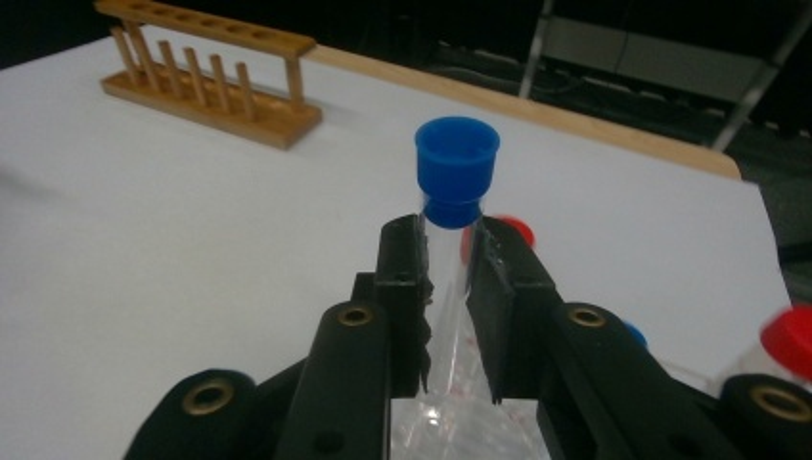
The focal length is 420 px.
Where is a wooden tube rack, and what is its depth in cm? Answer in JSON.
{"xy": [272, 119], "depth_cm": 41.2}
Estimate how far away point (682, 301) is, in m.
0.294
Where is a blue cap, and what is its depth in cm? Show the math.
Position in the image: (458, 140)
Endpoints: (457, 117), (457, 227)
Span in pixels = 227 − 117 = 110 px
True span ≈ 2.0 cm
Depth = focal length × true span / span in pixels = 420 × 2.0 / 110 = 7.6 cm
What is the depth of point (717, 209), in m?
0.375
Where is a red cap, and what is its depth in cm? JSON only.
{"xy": [788, 330], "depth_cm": 12.5}
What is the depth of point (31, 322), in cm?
25.1
